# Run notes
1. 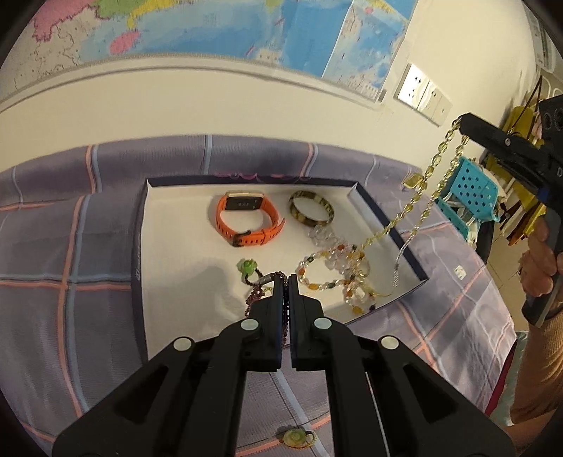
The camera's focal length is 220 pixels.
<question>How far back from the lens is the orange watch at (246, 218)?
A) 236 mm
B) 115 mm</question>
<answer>A</answer>
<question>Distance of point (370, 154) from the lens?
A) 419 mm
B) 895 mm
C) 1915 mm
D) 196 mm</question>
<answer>A</answer>
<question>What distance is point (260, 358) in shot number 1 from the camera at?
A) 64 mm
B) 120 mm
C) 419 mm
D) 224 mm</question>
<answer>A</answer>
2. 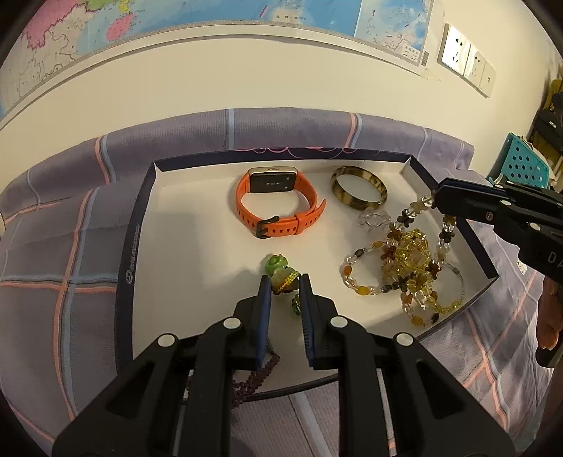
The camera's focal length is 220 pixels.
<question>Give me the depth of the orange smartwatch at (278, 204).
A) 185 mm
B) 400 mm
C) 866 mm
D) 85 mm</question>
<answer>A</answer>
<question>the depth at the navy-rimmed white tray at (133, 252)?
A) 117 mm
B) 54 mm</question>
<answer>A</answer>
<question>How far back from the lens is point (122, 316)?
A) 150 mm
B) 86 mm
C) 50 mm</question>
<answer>B</answer>
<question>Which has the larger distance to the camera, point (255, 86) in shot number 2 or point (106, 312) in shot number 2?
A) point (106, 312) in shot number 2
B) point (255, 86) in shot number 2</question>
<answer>B</answer>
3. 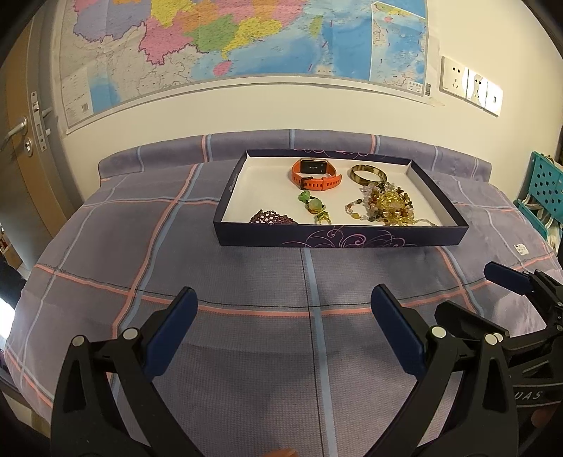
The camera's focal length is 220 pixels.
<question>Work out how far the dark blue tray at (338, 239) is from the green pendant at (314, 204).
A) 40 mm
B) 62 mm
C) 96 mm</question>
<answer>B</answer>
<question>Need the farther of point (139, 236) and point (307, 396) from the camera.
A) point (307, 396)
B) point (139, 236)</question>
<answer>B</answer>
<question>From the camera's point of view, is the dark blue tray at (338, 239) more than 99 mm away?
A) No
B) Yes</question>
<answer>B</answer>
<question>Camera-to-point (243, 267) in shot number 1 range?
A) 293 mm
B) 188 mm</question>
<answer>B</answer>
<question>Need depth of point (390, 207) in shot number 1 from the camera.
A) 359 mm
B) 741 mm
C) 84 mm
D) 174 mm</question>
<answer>A</answer>
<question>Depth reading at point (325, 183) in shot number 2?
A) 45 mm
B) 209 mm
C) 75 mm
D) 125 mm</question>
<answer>B</answer>
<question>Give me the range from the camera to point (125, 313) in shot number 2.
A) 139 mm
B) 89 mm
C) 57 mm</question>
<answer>B</answer>
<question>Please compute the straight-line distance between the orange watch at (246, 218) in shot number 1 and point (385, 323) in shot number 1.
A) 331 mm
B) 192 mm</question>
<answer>B</answer>
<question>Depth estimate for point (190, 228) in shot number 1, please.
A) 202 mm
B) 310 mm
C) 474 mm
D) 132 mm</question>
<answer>A</answer>
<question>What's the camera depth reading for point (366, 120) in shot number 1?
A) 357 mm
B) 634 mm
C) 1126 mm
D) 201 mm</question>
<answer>A</answer>
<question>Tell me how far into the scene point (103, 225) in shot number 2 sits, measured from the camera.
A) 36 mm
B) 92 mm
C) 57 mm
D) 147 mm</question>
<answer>D</answer>
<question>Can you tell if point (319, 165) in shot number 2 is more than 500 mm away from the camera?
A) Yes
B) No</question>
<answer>B</answer>
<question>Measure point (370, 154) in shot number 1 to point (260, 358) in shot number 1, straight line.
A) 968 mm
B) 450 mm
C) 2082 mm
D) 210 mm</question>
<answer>B</answer>
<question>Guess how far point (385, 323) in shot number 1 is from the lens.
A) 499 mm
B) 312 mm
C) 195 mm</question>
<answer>C</answer>
